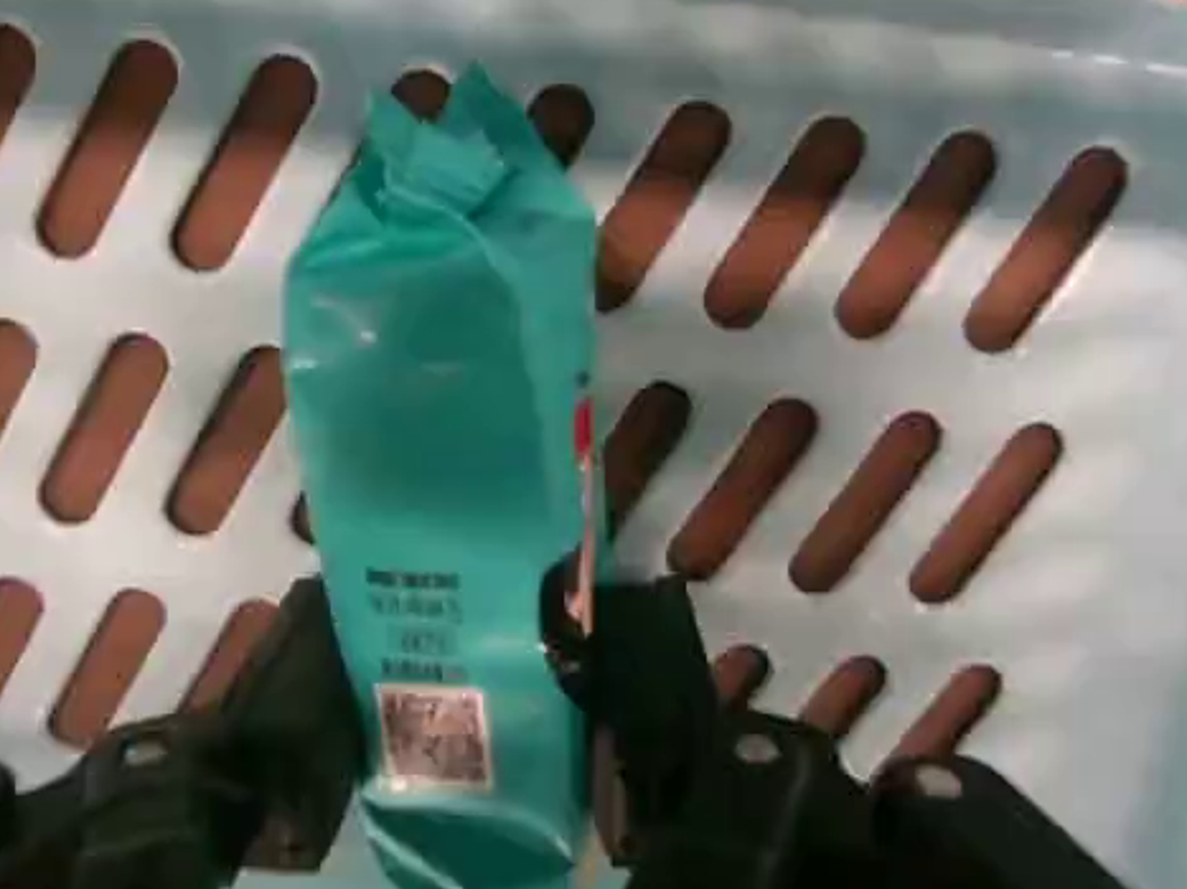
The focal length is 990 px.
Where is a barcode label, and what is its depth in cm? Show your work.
Location: (433, 727)
Edges: (382, 733), (489, 739)
Apparent size = √((489 - 382)² + (739 - 733)²) = 107 px
Real size ≈ 1.3 cm
Distance from the camera = focal length × real size / apparent size = 990 × 1.3 / 107 = 12.0 cm
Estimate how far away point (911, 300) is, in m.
0.163
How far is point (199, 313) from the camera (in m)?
0.163
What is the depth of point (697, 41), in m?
0.153
